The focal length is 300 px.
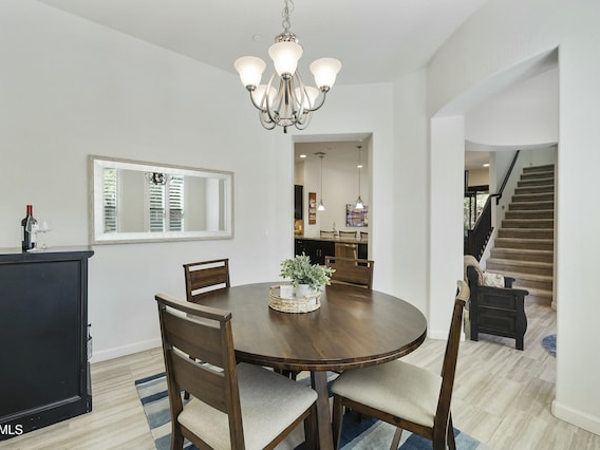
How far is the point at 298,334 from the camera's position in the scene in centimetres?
140

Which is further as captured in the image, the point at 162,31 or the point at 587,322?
the point at 162,31

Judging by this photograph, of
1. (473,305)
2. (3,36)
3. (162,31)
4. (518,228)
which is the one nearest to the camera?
(3,36)

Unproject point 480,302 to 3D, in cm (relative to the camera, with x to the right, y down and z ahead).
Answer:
(192, 83, 336)

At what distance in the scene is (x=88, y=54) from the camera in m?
2.55

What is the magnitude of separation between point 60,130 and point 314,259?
5722mm

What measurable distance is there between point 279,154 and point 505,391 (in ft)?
10.6

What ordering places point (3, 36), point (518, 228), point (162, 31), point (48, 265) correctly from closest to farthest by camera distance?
1. point (48, 265)
2. point (3, 36)
3. point (162, 31)
4. point (518, 228)

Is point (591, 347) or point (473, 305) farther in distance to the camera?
point (473, 305)

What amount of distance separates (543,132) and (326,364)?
4994 mm

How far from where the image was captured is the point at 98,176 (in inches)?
102

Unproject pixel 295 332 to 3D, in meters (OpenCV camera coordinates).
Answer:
(-0.02, 0.50, 1.42)

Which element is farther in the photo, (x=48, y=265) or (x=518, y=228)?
(x=518, y=228)

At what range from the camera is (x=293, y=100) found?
2.08m

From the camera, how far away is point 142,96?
2.85 metres

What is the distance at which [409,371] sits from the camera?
1598 millimetres

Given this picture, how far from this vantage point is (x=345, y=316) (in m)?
1.66

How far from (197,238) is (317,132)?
6.43ft

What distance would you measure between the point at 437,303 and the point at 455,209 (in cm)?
104

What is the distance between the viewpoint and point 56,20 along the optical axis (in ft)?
7.87

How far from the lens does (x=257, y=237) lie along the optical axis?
3.77 m

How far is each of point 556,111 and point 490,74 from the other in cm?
290

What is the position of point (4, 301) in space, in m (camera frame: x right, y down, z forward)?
(-1.70, 0.44, 1.67)
